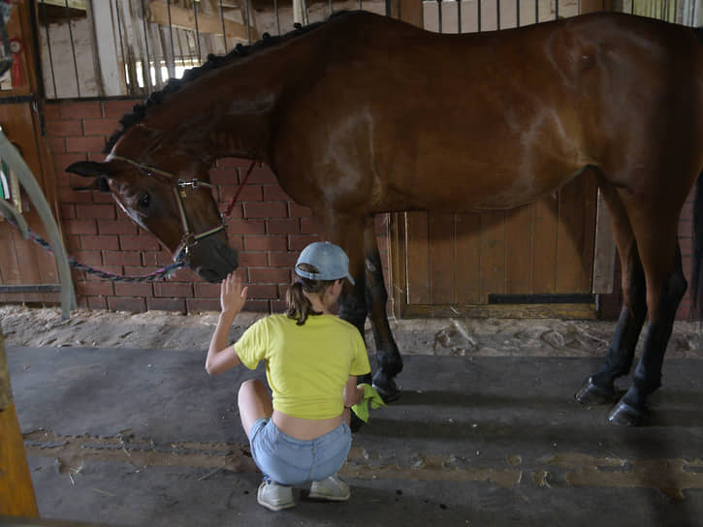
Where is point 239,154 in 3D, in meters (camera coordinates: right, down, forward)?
(-0.53, -0.51, 2.58)

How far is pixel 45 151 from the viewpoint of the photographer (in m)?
3.99

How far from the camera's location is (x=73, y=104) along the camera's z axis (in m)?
3.91

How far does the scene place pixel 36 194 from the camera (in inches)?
42.5

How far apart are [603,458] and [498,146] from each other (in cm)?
134

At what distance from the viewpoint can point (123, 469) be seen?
224cm

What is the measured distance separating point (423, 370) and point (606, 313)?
146cm

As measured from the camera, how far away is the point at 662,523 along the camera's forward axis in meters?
1.73

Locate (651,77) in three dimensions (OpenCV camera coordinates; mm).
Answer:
(1242, -774, 2169)

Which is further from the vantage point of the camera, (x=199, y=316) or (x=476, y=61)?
(x=199, y=316)

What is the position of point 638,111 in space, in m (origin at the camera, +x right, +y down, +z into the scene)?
(1.20, -0.63, 2.18)

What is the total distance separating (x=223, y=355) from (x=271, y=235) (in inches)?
83.8

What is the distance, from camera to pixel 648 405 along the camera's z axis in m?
2.43

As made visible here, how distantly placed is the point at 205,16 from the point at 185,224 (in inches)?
102

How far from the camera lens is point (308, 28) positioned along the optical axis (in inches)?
97.8

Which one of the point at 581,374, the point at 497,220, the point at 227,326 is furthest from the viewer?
the point at 497,220

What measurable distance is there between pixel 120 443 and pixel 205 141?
1.38m

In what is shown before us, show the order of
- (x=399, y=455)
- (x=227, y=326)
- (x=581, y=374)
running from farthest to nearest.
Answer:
(x=581, y=374) → (x=399, y=455) → (x=227, y=326)

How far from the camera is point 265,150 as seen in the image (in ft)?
8.36

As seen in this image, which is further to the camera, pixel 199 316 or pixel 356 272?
pixel 199 316

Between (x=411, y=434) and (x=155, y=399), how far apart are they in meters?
1.34

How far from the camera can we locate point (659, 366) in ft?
7.81

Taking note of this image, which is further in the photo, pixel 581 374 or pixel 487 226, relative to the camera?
pixel 487 226
